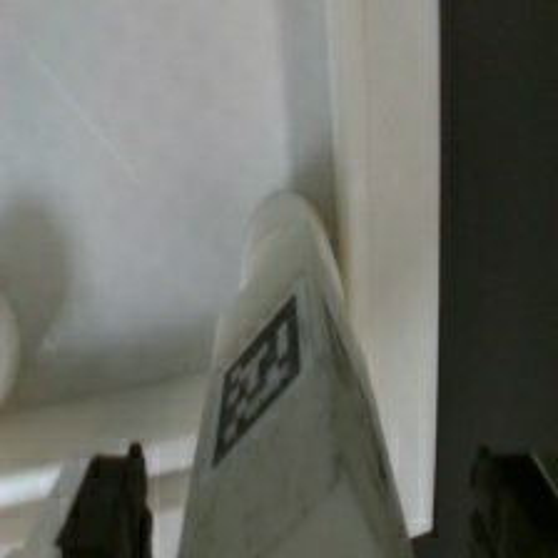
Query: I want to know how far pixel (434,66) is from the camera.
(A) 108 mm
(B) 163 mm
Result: (A) 108 mm
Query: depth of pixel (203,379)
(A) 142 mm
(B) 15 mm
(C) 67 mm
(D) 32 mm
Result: (A) 142 mm
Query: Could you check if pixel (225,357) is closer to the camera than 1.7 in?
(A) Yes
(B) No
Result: (B) No
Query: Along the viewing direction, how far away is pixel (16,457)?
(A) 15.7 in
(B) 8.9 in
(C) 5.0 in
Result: (C) 5.0 in
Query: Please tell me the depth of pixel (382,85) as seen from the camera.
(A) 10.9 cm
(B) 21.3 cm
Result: (A) 10.9 cm
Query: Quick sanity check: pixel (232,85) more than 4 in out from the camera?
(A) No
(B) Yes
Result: (B) Yes
